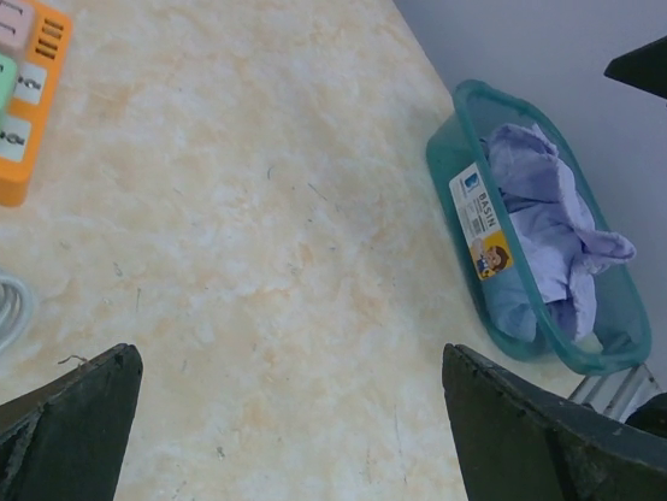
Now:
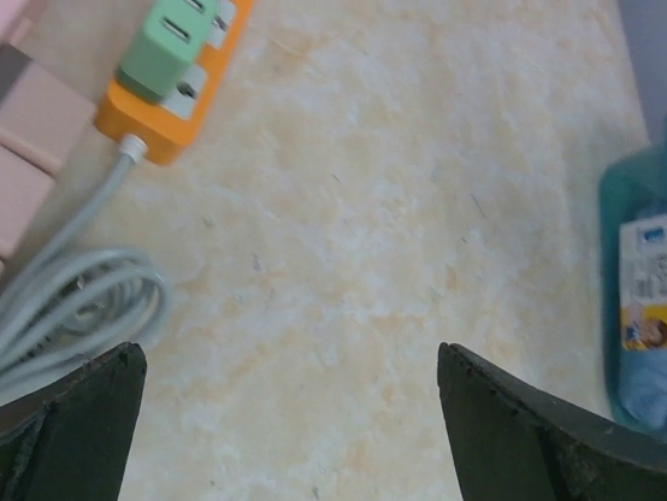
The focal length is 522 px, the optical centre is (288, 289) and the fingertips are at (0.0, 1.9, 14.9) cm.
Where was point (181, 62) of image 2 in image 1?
out of view
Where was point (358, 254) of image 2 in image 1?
[212, 248]
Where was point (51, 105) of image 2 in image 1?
out of view
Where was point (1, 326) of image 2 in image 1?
out of view
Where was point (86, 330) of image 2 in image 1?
out of view
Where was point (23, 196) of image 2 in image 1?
out of view
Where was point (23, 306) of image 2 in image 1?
out of view
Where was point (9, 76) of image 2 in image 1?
out of view
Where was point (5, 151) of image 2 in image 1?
out of view
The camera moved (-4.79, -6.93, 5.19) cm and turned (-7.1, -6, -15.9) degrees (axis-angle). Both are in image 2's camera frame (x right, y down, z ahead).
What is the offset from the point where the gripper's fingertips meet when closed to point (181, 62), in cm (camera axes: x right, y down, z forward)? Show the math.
In image 1: out of view, so can't triangulate
Depth ≈ 22.6 cm
Right of the camera = (x - centre x) × depth / focal length = (181 - 288) × 22.6 / 522 = -4.6 cm
Down from the camera = (y - centre y) × depth / focal length = (62 - 289) × 22.6 / 522 = -9.8 cm
From the fingertips = (right, down, depth) - fingertips = (-4.6, -9.8, 22.6) - (0.0, 1.9, 14.9) = (-4.6, -11.7, 7.7) cm
Between the fingers? no
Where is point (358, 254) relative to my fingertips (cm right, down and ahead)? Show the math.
In image 1: (212, 248)
Lens distortion: small
Without the rotation = (212, 248) rotated by (7.1, 6, 15.9) degrees = (289, 171)
Disparity in y = 171 - 254 = -83 px
Pixels from centre = 171 - 289 = -118 px
Depth = (focal length × move down - pixels from centre × move ahead) / disparity = (522 × (-6.93) - (-118) × 5.19) / (-83) = (-3617.46 - (-612.42)) / (-83) = -3005.04 / (-83) = 36.2 cm
Right of the camera = (x - centre x) × depth / focal length = (358 - 288) × 36.2 / 522 = 4.9 cm
Down from the camera = (y - centre y) × depth / focal length = (254 - 289) × 36.2 / 522 = -2.4 cm
From the fingertips = (right, down, depth) - fingertips = (4.9, -2.4, 36.2) - (0.0, 1.9, 14.9) = (4.9, -4.3, 21.3) cm
Between the fingers? no
